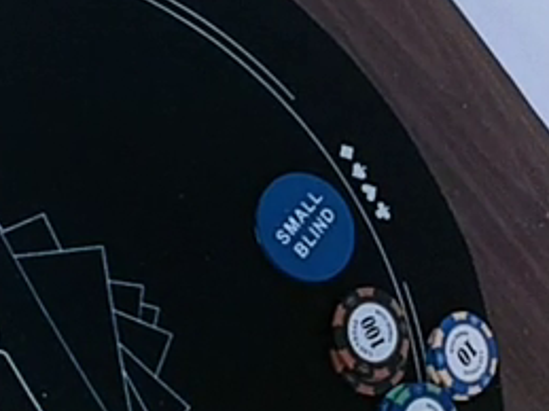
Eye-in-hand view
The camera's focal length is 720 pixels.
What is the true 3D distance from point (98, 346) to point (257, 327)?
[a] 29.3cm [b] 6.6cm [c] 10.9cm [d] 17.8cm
[b] 6.6cm
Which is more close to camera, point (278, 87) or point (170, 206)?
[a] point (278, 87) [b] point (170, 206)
[b] point (170, 206)
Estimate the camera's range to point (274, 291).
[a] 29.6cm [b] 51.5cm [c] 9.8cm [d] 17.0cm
[a] 29.6cm
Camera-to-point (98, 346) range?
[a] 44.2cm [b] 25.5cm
[b] 25.5cm
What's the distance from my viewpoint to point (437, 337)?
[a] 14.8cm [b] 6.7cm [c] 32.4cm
[c] 32.4cm
